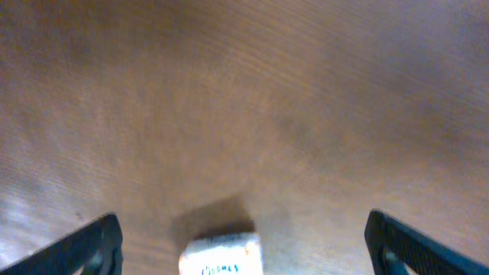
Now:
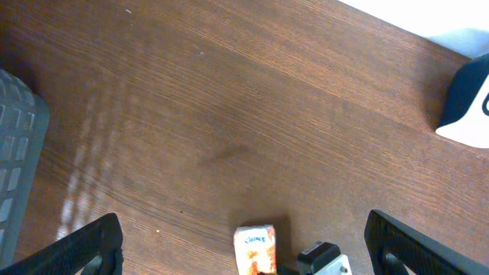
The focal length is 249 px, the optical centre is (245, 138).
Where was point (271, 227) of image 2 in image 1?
[254, 241]
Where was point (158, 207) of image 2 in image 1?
[31, 208]
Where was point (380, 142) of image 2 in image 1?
[470, 68]
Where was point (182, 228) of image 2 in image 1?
hidden
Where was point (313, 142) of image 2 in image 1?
[340, 70]
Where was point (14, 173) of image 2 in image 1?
out of view
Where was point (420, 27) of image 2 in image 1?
out of view
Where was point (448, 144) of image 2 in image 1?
out of view
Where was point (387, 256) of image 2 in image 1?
on the gripper
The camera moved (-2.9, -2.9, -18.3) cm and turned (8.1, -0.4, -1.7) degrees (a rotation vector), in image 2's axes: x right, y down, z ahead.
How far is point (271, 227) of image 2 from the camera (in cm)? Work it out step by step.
In image 1: (254, 241)
Lens distortion: small
Without the rotation = (254, 241) rotated by (-8.1, 0.4, 1.7) degrees = (253, 285)
Parallax in y = 285 - 227 = 58 px
Pixels from centre = 285 - 138 = 147 px
Depth = (focal length * move down - pixels from centre * move ahead) / parallax = (249 * (-2.9) - 147 * (-18.3)) / 58 = (-722.1 - (-2690.1)) / 58 = 1968 / 58 = 33.9 cm
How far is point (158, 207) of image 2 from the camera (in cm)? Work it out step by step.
In image 1: (31, 208)
Lens distortion: small
Without the rotation = (31, 208) rotated by (-8.1, 0.4, 1.7) degrees = (21, 240)
Parallax in x = 21 - 158 = -137 px
Pixels from centre = 21 - 245 = -224 px
Depth = (focal length * move right - pixels from centre * move ahead) / parallax = (249 * (-2.9) - (-224) * (-18.3)) / (-137) = (-722.1 - 4099.2) / (-137) = -4821.3 / (-137) = 35.2 cm
